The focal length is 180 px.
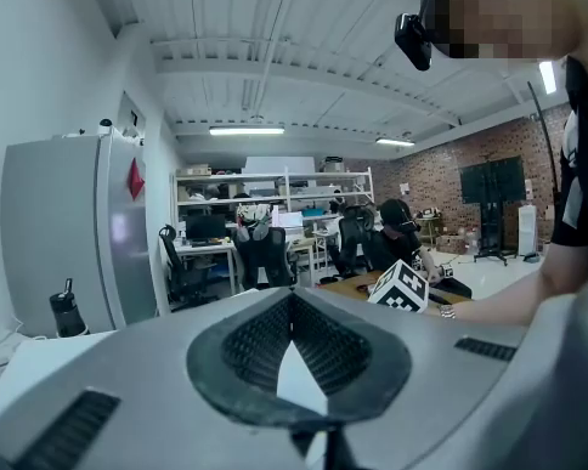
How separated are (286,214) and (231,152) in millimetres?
1817

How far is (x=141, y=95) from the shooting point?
1.01m

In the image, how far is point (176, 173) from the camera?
2.55 metres

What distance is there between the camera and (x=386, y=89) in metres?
2.03

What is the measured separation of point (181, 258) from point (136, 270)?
7.234 feet

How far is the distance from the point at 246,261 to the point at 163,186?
179.8 centimetres

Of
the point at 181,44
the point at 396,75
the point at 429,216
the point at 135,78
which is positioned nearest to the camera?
the point at 135,78

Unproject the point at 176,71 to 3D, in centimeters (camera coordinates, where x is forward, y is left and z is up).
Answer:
(121.4, 123.7, 164.3)

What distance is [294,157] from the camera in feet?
12.57

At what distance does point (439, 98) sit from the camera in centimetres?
212.0

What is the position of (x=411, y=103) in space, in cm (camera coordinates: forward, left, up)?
(220.3, -195.7, 203.8)

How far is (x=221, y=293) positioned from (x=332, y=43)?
352.8cm

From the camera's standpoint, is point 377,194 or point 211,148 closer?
point 211,148

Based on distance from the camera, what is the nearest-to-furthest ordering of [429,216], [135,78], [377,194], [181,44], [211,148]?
[135,78]
[181,44]
[211,148]
[429,216]
[377,194]

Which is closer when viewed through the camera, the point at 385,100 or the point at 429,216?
the point at 385,100

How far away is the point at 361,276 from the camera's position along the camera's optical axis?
3.685 ft

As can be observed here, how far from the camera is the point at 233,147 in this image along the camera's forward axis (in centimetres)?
322.4

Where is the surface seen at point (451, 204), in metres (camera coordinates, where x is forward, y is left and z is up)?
(3.377, -3.538, 0.528)

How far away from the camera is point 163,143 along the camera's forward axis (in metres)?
2.15

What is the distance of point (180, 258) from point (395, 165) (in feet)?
17.86

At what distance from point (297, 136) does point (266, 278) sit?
296.2 centimetres

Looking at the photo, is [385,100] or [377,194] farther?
[377,194]

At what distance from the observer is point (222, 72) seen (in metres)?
1.38
